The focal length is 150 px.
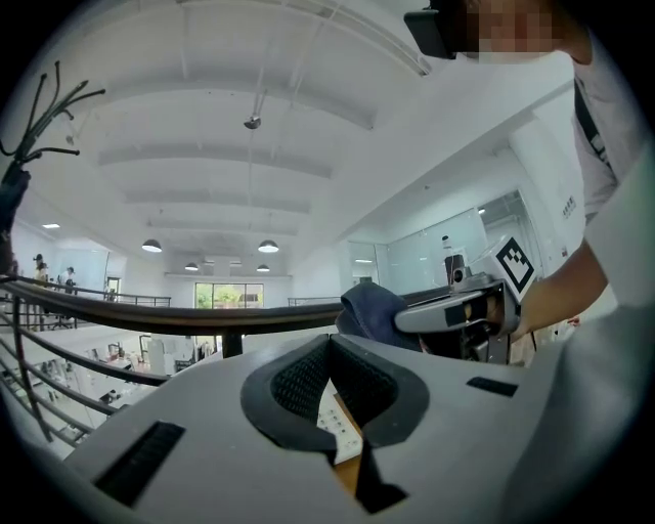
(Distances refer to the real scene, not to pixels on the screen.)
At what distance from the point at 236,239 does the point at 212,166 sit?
3234mm

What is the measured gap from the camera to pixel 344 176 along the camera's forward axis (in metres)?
3.66

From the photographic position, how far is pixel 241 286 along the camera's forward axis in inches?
241.56

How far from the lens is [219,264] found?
5901mm

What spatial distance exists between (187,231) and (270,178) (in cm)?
371.1

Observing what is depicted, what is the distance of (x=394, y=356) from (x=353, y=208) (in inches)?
141.66

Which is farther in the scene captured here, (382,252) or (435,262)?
(382,252)

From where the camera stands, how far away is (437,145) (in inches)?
64.46

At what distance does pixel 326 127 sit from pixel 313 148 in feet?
1.97

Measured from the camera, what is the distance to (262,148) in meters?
2.74

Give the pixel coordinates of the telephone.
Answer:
[340,418]

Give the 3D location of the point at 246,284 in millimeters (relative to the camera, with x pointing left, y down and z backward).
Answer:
(3614, 966, -6218)

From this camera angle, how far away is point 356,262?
15.694 feet

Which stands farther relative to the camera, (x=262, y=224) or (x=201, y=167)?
(x=262, y=224)

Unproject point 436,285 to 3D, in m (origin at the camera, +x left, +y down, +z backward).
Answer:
(-2.785, 0.605, -3.539)

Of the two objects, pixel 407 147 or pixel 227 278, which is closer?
pixel 407 147

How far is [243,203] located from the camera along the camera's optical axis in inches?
160.10

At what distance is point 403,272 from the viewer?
4575mm
